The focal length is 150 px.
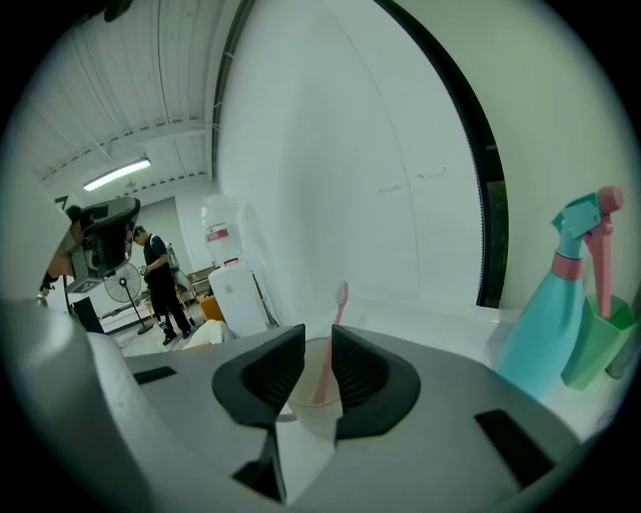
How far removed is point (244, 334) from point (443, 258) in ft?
4.139

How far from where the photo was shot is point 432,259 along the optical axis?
201 millimetres

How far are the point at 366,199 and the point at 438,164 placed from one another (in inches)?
5.40

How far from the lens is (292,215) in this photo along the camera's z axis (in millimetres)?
516

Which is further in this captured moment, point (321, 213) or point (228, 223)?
point (228, 223)

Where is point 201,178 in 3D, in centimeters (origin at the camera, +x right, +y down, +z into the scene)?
(-276.0, -177.3, 276.7)

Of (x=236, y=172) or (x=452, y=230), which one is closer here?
(x=452, y=230)

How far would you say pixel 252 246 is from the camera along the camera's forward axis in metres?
1.148

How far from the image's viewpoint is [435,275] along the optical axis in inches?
7.97

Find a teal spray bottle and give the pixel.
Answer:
(547, 320)

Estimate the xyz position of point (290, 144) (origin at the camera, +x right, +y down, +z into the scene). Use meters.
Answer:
(-0.091, -0.339, 0.401)

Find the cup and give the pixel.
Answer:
(309, 402)

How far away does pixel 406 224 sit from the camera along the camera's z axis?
0.733 ft

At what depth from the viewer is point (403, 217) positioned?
0.736 ft

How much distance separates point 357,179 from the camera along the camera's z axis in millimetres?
273

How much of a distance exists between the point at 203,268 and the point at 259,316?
2.911 m

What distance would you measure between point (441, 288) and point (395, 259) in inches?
3.58

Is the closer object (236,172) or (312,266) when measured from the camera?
(312,266)

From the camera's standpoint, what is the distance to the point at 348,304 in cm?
39.5
